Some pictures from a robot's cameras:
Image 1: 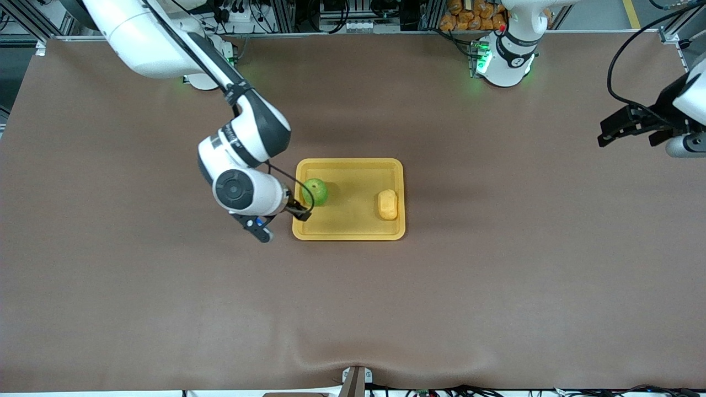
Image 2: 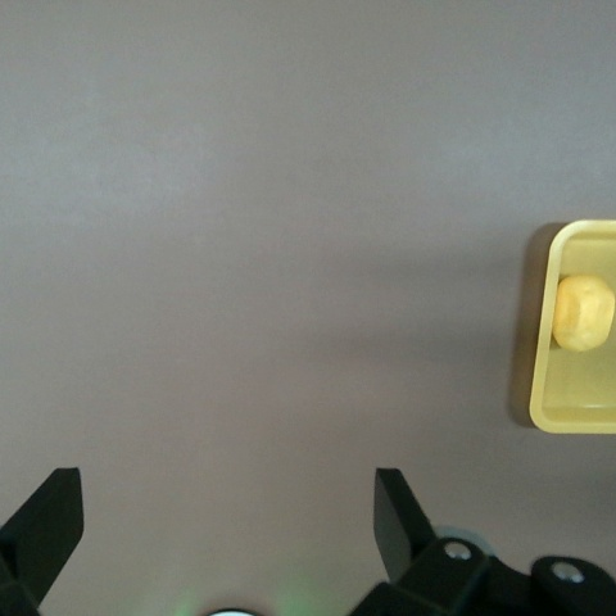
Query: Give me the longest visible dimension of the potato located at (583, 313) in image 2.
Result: 8.9 cm
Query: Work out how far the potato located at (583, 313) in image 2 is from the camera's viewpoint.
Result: 54.8 cm
